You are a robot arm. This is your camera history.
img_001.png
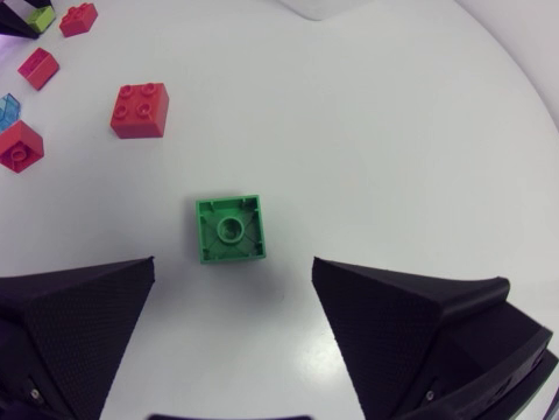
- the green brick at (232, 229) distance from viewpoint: 0.14 metres
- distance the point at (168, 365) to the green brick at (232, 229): 0.09 metres
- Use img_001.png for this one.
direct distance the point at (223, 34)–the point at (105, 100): 0.11 metres
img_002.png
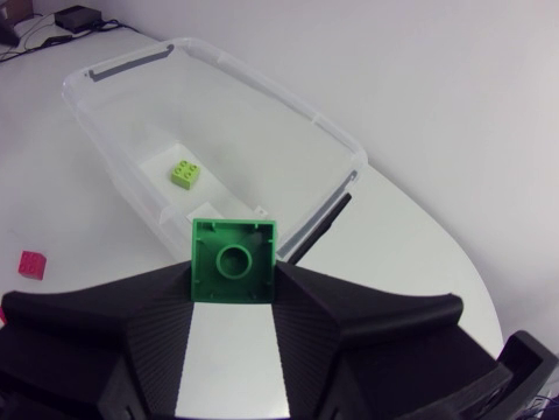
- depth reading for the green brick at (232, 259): 0.10 metres
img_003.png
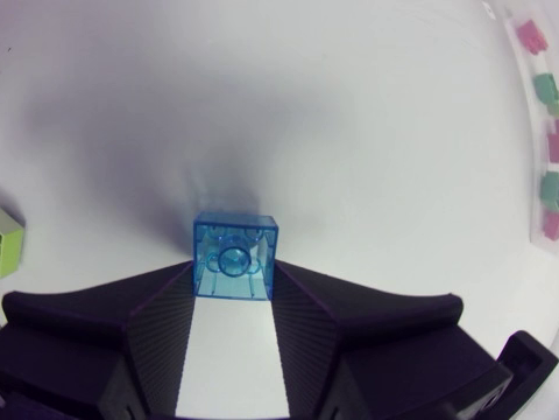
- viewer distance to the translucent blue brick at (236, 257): 0.10 metres
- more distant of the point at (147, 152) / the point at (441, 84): the point at (441, 84)
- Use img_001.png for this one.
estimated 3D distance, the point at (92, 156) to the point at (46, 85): 0.11 metres
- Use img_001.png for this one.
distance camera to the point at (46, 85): 0.15 metres
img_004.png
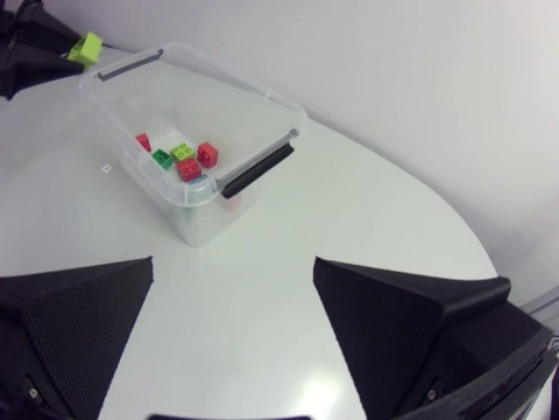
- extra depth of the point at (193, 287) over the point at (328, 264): 0.24 metres
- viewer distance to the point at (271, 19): 0.45 metres
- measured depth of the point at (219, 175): 0.22 metres
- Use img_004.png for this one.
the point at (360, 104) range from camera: 0.53 metres
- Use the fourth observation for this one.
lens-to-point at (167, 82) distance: 0.39 metres
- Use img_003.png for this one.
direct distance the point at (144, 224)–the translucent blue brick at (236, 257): 0.05 metres
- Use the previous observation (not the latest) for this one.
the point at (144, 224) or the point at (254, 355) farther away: the point at (254, 355)
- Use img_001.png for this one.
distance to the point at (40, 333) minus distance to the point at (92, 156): -0.11 metres
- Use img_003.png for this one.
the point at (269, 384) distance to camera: 0.14 metres
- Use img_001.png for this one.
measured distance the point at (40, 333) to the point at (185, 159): 0.13 metres
